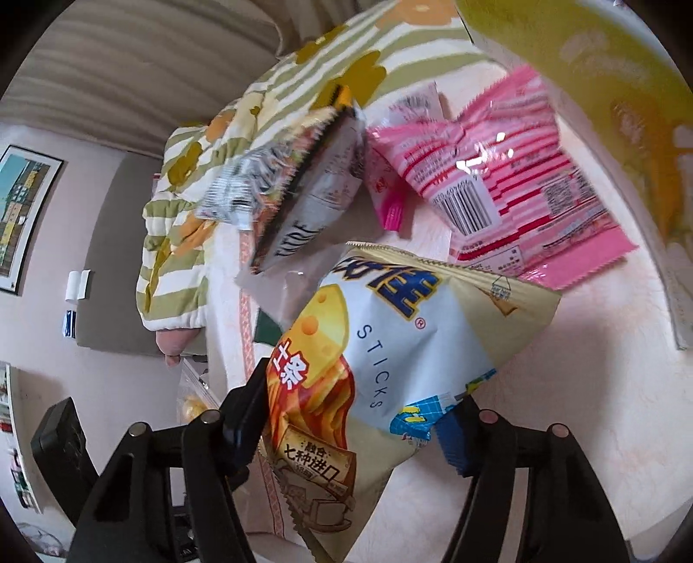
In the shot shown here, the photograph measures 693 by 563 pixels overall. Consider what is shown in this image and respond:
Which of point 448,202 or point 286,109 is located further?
point 286,109

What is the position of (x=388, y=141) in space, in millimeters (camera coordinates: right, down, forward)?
(21, -80, 120)

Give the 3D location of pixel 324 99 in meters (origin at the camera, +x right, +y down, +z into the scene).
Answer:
(-0.059, -0.495, 0.535)

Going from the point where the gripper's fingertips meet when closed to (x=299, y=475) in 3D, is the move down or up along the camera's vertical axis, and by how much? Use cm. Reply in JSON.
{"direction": "down", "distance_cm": 2.2}

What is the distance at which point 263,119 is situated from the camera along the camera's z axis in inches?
28.60

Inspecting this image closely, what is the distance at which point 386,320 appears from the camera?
0.066 metres

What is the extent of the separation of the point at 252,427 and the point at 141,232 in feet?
4.654

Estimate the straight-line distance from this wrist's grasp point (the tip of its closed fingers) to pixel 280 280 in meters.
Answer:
0.080

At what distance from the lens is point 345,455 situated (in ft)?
0.227

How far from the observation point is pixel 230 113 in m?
0.828

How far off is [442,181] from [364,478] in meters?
0.119

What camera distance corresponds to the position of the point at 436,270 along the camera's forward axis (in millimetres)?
70

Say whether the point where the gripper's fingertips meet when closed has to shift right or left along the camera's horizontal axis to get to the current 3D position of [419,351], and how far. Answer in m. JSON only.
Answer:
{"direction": "right", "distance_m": 0.017}

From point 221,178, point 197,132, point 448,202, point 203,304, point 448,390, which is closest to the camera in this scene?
point 448,390

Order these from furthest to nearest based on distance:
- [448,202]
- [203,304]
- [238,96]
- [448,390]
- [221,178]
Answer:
1. [238,96]
2. [203,304]
3. [221,178]
4. [448,202]
5. [448,390]

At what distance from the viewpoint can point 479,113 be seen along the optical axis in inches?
3.36

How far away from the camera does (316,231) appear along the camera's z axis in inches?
5.90

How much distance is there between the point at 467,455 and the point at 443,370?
0.026m

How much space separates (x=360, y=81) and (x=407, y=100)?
19.09 inches

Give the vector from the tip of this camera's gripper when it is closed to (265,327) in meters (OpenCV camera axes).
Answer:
(-0.072, -0.009, 0.092)

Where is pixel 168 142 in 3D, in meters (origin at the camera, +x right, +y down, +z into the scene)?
(-0.875, -0.748, 0.918)

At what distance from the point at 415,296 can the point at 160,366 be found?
1362 mm

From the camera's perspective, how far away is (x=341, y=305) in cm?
7.2

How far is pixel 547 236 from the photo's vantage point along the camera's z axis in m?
0.088

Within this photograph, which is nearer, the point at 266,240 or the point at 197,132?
the point at 266,240

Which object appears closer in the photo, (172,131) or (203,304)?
(203,304)

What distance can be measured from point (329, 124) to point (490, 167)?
7.1 cm
